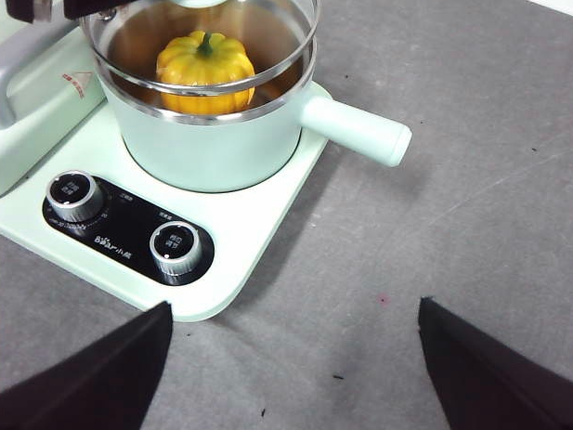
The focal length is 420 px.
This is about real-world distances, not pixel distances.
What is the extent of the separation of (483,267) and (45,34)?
40.5cm

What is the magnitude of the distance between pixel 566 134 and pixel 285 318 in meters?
0.393

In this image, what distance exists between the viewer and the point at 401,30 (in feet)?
1.797

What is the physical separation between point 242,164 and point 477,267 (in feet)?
0.778

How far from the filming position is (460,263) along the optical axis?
1.263ft

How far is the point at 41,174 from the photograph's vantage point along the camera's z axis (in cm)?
32.8

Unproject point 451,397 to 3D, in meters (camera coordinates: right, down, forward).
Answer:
(0.039, 0.043, 0.100)

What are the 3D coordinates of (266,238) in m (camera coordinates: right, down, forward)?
(-0.016, 0.018, 0.319)

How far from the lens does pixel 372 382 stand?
1.073 ft

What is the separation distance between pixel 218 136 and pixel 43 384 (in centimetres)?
21.3

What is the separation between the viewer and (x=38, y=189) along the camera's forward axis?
0.321 metres

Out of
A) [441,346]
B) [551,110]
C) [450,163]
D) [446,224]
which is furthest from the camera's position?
[551,110]

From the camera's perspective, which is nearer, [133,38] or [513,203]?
[133,38]

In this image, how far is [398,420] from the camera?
1.034ft

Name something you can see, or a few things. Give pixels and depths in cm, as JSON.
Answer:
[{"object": "steamer", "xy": [212, 139], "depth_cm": 27.8}, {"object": "yellow-orange pumpkin", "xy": [204, 69], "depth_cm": 33.1}]

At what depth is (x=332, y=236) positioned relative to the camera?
0.388 metres

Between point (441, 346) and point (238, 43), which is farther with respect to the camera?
point (238, 43)

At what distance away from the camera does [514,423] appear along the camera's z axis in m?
0.076
